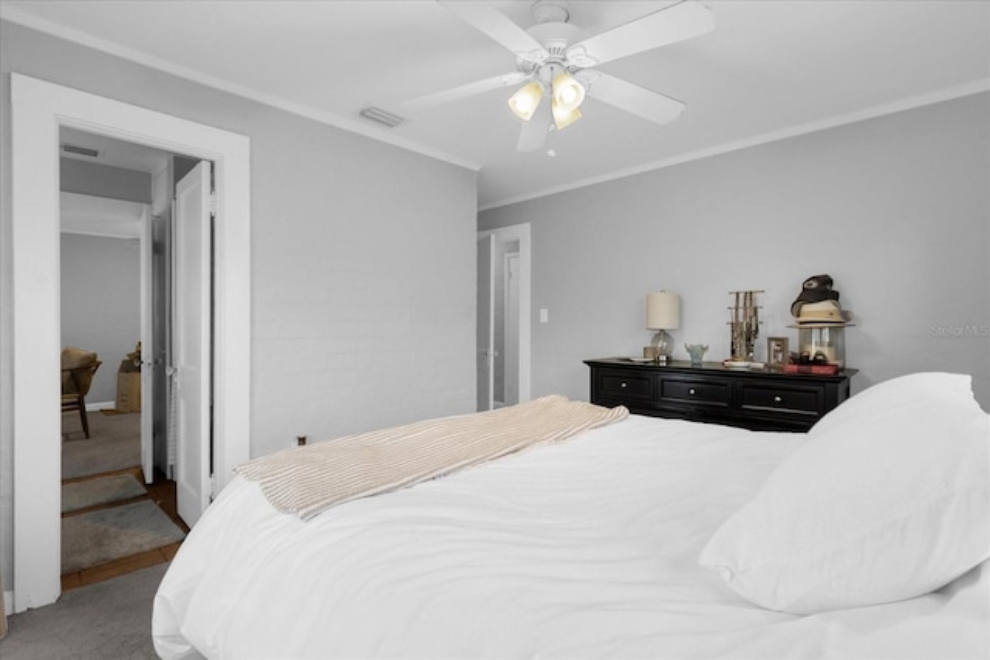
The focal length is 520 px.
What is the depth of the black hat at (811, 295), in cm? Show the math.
Edge pixels: (790, 308), (839, 292)
True size ≈ 31.6 cm
Apparent size = √((839 - 790)² + (308 - 292)²) = 52 px
Depth = focal length × true size / apparent size = 520 × 31.6 / 52 = 316.0 cm
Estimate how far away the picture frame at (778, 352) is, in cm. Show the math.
Edge pixels: (778, 336), (778, 368)
True size ≈ 21.0 cm
Apparent size = 368 - 336 = 32 px
Depth = focal length × true size / apparent size = 520 × 21.0 / 32 = 341.2 cm
